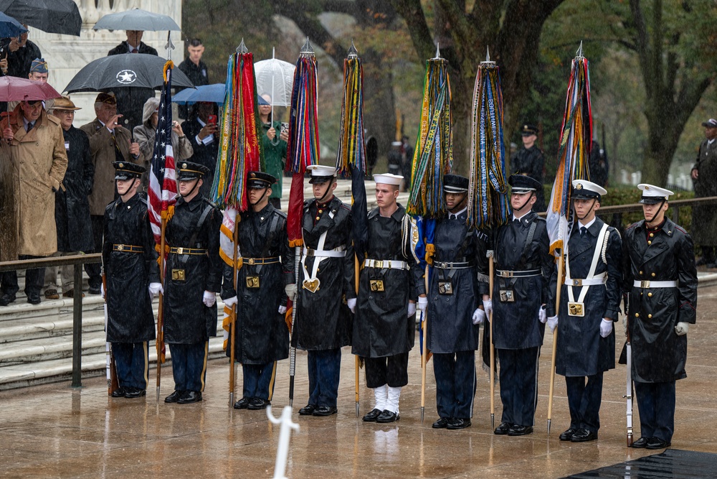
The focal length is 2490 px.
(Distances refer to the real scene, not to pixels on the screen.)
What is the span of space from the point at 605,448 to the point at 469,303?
6.70 ft

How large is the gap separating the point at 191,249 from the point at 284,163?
7.58 m

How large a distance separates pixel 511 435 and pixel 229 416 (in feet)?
8.28

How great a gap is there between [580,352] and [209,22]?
1929 inches

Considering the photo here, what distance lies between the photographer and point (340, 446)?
1730 cm

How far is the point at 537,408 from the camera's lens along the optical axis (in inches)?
795

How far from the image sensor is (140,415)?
19.5 m

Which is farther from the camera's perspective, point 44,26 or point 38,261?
point 44,26

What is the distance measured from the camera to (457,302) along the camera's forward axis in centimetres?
1873

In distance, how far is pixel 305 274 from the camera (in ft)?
64.8

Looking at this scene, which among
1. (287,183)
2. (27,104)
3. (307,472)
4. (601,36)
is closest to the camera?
(307,472)

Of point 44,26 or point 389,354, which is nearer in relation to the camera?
point 389,354

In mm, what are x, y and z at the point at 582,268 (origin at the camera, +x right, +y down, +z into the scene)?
(1603, 210, 17797)

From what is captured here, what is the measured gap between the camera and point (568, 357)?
17.7m

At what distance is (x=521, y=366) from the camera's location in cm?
1842

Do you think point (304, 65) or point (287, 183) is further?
point (287, 183)

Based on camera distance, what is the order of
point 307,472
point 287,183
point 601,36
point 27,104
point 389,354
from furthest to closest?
point 601,36 → point 287,183 → point 27,104 → point 389,354 → point 307,472

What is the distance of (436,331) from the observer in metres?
18.8

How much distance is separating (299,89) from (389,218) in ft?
6.17

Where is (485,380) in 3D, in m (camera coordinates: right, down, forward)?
(1.16, 1.30, 22.87)

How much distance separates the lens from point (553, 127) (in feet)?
188

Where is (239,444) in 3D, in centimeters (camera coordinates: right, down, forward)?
(-83, 143, 1739)

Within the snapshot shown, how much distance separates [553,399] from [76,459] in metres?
5.77
